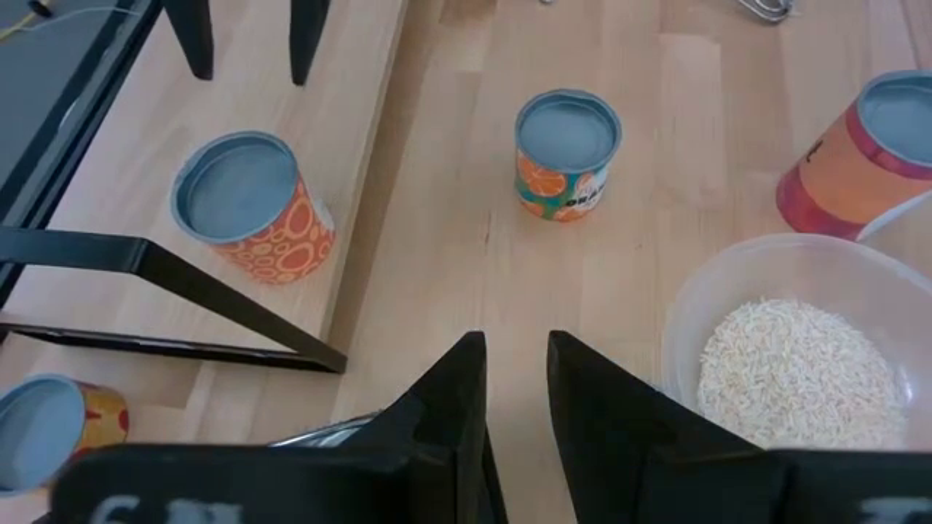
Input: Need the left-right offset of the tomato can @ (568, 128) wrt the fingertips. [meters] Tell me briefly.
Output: Something like 0.051 m right.
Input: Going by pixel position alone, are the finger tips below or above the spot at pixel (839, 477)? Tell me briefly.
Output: In the picture, the finger tips are above the spot at pixel (839, 477).
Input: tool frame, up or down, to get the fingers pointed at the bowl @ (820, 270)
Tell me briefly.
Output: Move down.
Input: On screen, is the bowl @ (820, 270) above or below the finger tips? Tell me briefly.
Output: The bowl @ (820, 270) appears above the finger tips in the picture.
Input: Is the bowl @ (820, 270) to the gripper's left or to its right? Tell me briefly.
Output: I'm going with right.
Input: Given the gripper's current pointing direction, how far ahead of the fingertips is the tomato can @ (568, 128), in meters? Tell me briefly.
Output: 0.210 m from the fingertips.
